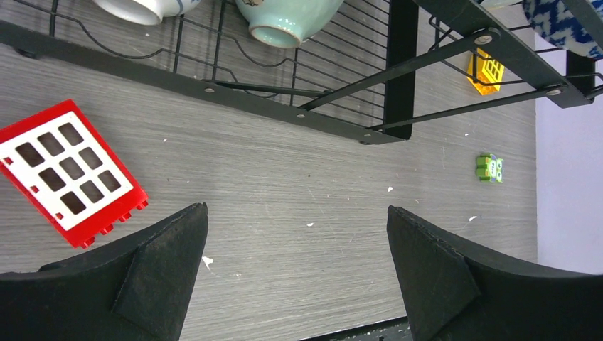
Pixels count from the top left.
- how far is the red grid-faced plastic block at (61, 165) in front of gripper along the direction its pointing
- Looks like 0.067 m.
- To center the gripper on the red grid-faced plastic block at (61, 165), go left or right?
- Left, I think.
